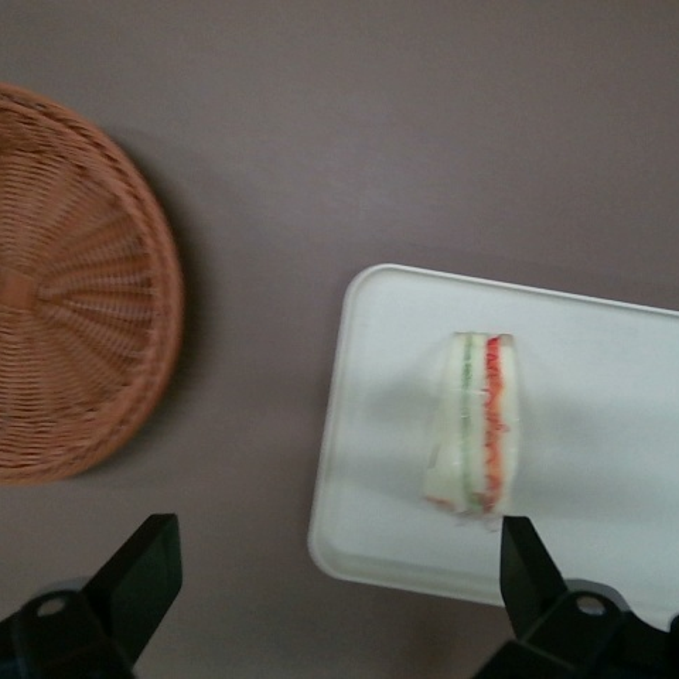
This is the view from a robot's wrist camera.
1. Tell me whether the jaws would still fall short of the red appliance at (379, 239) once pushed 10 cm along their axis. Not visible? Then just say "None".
None
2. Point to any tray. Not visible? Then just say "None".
(664, 466)
